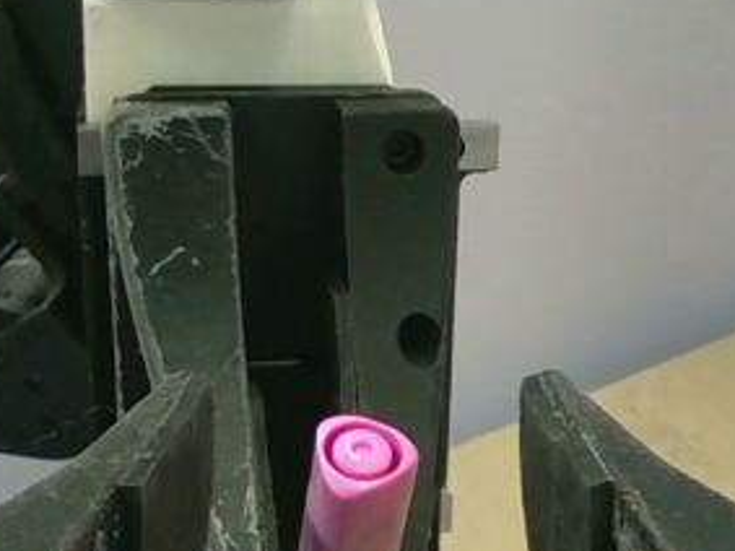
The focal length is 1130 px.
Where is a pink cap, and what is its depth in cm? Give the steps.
Location: (367, 453)
Edge pixels: (306, 528), (398, 543)
Size in pixels = √((398 - 306)² + (543 - 528)²) = 93 px
Actual size ≈ 1.1 cm
Depth = focal length × actual size / size in pixels = 1130 × 1.1 / 93 = 13.4 cm
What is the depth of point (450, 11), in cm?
69.4
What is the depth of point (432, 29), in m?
0.696
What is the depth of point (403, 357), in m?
0.189
